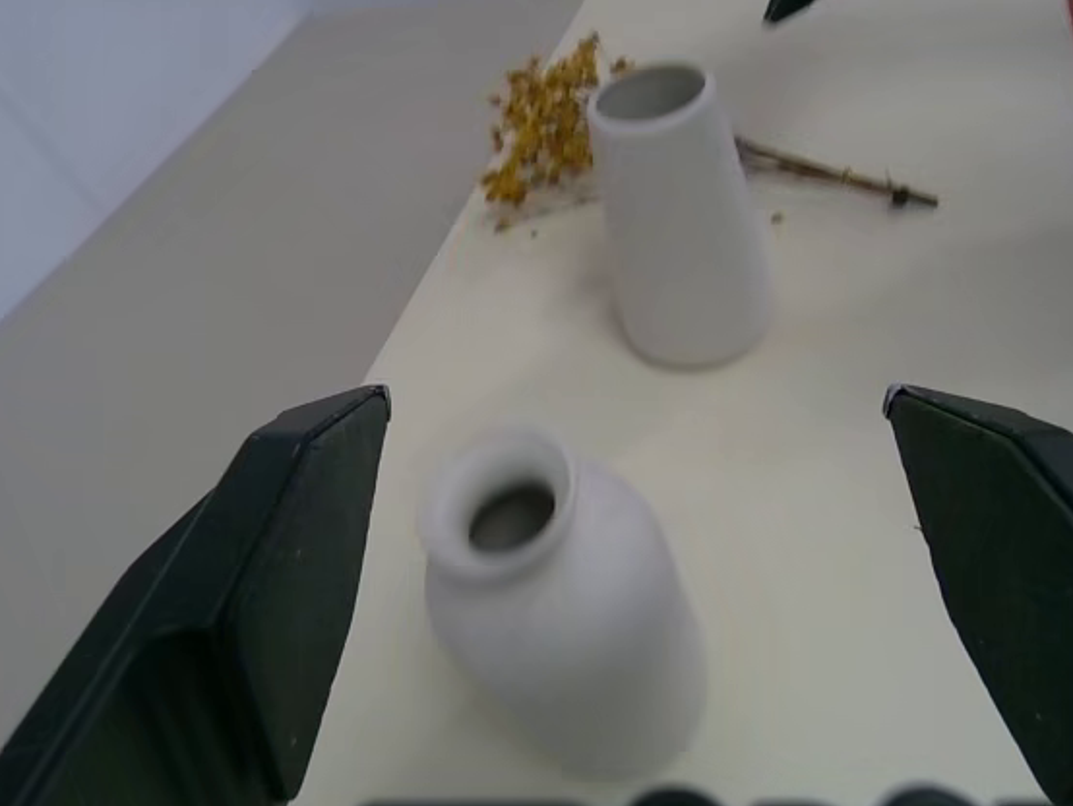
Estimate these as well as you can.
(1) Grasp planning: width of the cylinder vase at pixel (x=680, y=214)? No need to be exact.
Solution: 0.06 m or so.
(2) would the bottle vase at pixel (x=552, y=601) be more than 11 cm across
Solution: No
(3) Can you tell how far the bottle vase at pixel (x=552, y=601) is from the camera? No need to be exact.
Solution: 0.20 m.
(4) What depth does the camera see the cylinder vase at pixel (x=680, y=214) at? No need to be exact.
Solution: The depth is 0.33 m.
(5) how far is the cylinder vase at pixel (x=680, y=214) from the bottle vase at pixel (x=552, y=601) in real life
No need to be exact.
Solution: Best guess: 0.19 m.
